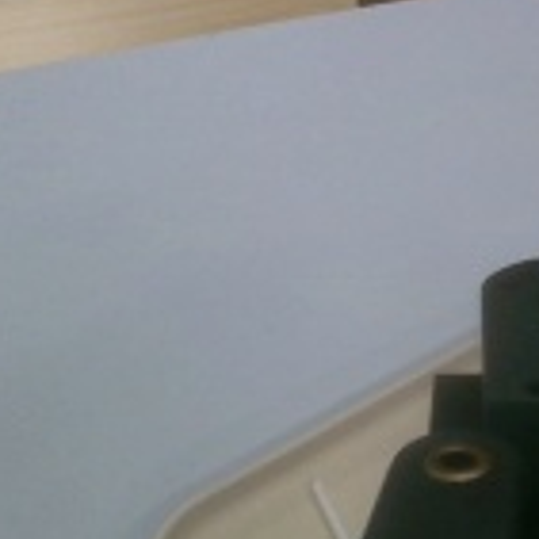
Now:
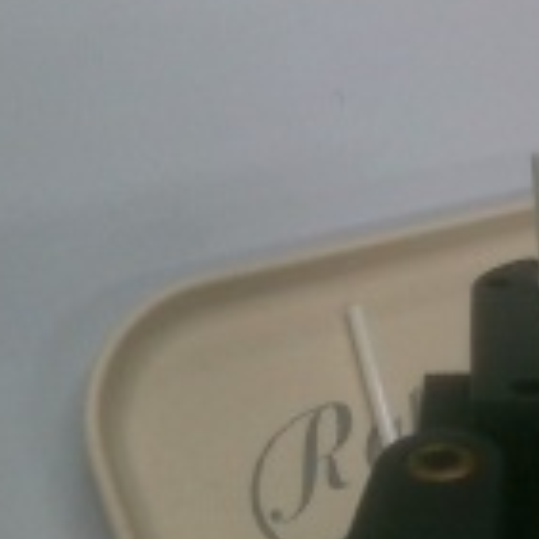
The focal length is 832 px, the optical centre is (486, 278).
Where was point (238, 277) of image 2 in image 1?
[226, 485]
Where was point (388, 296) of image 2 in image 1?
[337, 466]
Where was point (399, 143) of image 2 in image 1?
[322, 348]
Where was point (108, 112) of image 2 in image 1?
[109, 392]
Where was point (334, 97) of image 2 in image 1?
[267, 329]
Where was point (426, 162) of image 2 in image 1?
[345, 357]
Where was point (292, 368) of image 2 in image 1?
out of view
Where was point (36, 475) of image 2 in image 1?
out of view
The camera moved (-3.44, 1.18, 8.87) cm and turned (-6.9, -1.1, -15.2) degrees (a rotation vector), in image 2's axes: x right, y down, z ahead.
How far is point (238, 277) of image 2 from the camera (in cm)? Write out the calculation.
Match in image 1: (226, 485)
Lens distortion: small
Corrected for the turn = (226, 485) rotated by (6.9, 1.1, 15.2) degrees = (217, 311)
Disparity in y = 311 - 277 = 34 px
Pixels from centre = 311 - 278 = 33 px
Depth = (focal length × move down - pixels from centre × move ahead) / disparity = (832 × 1.18 - 33 × 8.87) / 34 = (981.76 - 292.71) / 34 = 689.05 / 34 = 20.3 cm
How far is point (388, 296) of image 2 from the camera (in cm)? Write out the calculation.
Match in image 1: (337, 466)
Lens distortion: small
Corrected for the turn = (337, 466) rotated by (6.9, 1.1, 15.2) degrees = (326, 321)
Disparity in x = 326 - 388 = -62 px
Pixels from centre = 326 - 486 = -160 px
Depth = (focal length × move right - pixels from centre × move ahead) / disparity = (832 × (-3.44) - (-160) × 8.87) / (-62) = (-2862.08 - (-1419.2)) / (-62) = -1442.88 / (-62) = 23.3 cm
